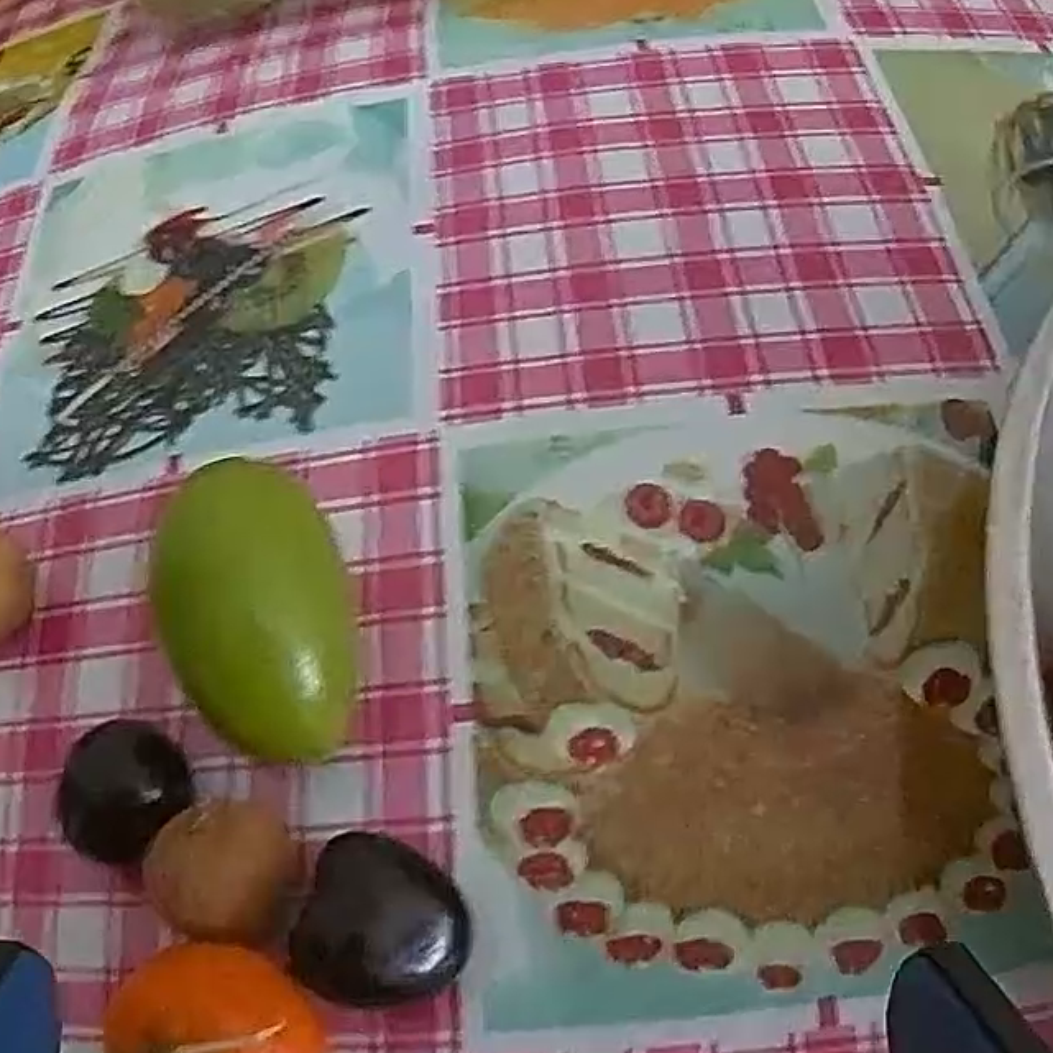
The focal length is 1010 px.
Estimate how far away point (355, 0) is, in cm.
27.0
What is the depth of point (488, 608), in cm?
18.7
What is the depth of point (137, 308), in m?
0.236
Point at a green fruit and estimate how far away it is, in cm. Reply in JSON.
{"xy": [247, 570], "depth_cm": 16.3}
